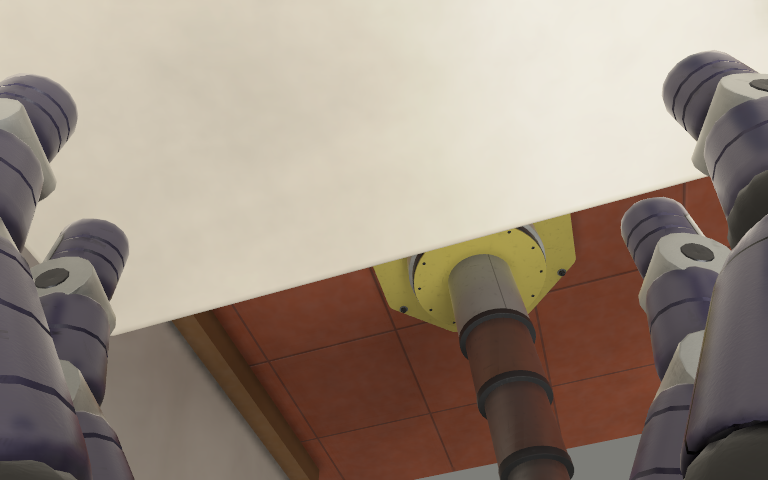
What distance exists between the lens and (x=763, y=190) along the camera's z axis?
0.355 feet

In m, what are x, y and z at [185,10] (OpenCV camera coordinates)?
(-0.155, -0.179, 0.399)

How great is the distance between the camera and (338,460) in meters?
2.056

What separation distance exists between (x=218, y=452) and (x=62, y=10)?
1.457m

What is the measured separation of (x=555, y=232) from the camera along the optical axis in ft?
4.629

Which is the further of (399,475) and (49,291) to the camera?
(399,475)

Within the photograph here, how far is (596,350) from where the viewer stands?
1.742 m

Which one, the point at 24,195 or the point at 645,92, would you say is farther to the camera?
the point at 645,92

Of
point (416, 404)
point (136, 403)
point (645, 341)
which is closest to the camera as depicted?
point (136, 403)

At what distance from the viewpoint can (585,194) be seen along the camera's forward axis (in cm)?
50.1

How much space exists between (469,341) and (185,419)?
0.865m

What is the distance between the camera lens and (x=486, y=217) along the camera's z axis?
51.3 cm

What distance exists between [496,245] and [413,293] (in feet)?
1.098

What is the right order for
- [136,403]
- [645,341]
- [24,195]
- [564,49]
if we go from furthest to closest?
[645,341] > [136,403] > [564,49] > [24,195]

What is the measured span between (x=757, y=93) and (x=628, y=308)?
1.664m

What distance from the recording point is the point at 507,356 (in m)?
1.031

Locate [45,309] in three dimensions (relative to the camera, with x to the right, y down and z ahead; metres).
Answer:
(-0.107, 0.022, 0.161)

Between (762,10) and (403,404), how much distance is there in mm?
1677

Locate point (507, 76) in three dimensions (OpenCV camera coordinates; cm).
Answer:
(10.5, -13.9, 43.4)

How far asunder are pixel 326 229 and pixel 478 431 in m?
1.695

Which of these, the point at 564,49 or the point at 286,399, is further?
the point at 286,399

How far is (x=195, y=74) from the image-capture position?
426 millimetres

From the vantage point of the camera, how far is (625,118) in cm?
45.8
